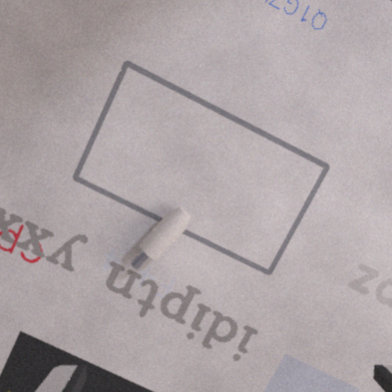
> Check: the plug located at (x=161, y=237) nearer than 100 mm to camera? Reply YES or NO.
NO
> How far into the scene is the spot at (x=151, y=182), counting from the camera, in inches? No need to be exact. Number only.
7
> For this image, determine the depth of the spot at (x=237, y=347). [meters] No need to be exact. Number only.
0.18
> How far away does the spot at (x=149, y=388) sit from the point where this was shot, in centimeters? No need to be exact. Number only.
18
